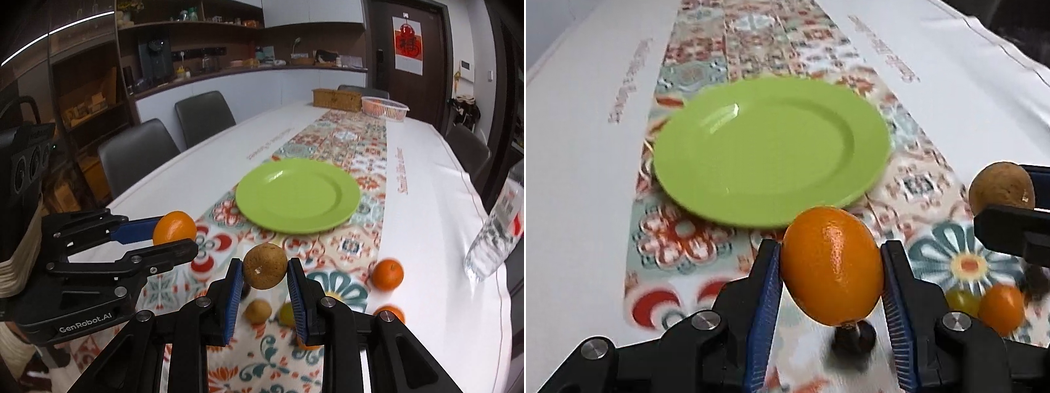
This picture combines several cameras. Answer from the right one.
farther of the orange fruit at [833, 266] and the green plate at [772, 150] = The green plate.
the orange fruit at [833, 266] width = 2.9 centimetres.
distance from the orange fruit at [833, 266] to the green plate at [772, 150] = 25.4 centimetres.
